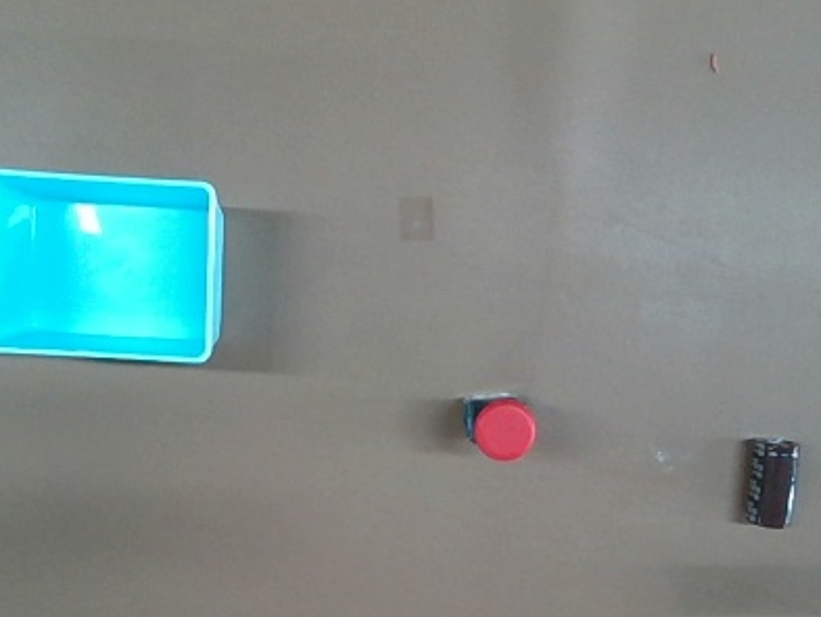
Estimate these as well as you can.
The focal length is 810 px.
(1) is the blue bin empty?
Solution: Yes, looks empty.
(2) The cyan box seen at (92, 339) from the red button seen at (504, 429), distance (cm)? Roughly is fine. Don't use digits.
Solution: Twenty-eight centimetres.
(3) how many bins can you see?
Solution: Just one.
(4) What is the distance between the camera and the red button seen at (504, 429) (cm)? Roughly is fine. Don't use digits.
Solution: Fifty centimetres.
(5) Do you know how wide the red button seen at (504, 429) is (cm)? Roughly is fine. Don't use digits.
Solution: Four centimetres.
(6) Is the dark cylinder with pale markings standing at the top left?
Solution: No, the dark cylinder is at the lower right of the view.
